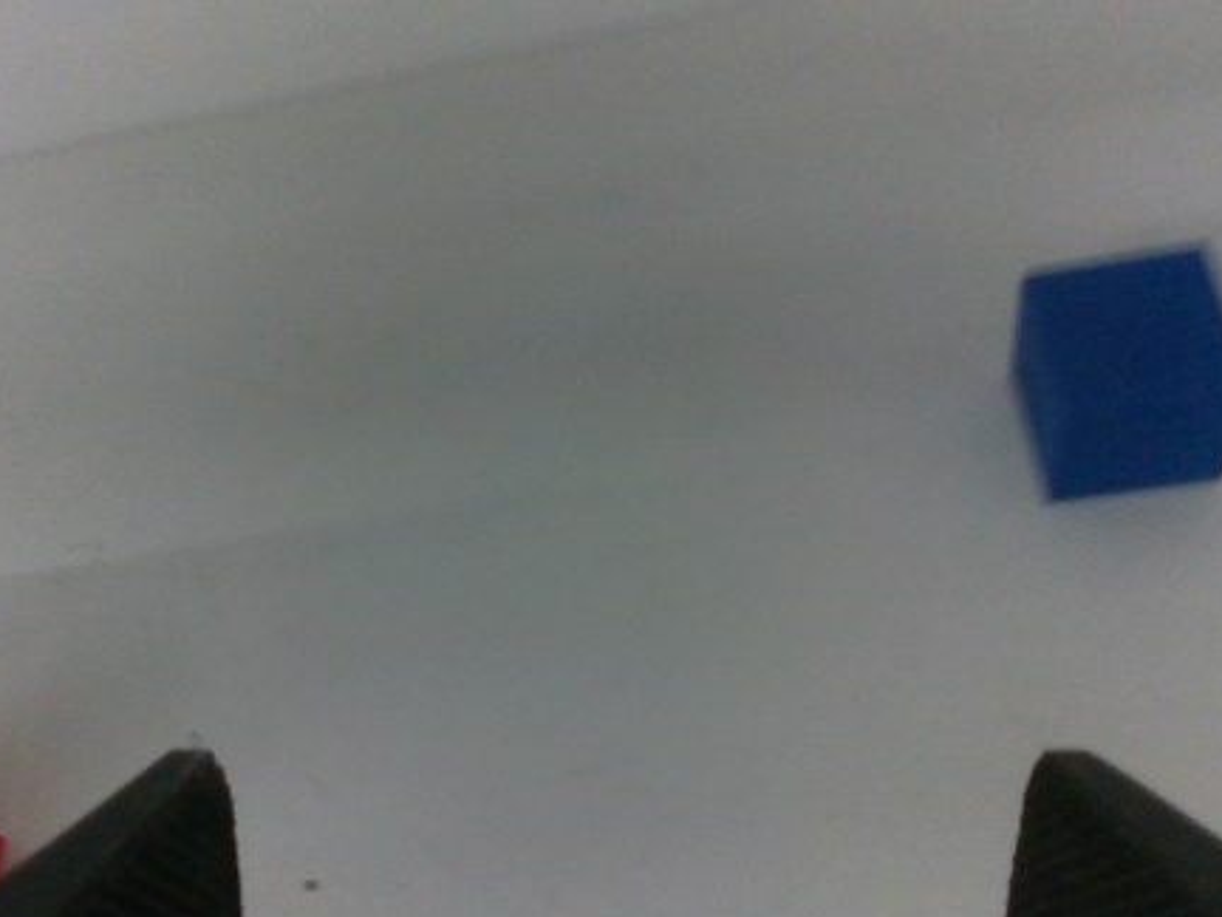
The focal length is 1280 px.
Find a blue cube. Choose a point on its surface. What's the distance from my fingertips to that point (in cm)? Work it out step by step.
Where the fingertips would meet: pixel (626, 848), depth ≈ 11.9 cm
Blue cube: pixel (1135, 383), depth ≈ 34.1 cm
Ahead = object depth - fingertip depth = 34.1 - 11.9 = 22.2 cm
Right of the fingertips ≈ 14.7 cm
Down from the fingertips ≈ -6.4 cm
Total distance = sqrt(ahead^2 + right^2 + down^2) = sqrt(22.2^2 + 14.7^2 + (-6.4)^2) = 27.4 cm
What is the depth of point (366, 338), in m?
0.490
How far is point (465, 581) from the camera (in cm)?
42.7
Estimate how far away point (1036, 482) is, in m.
0.394
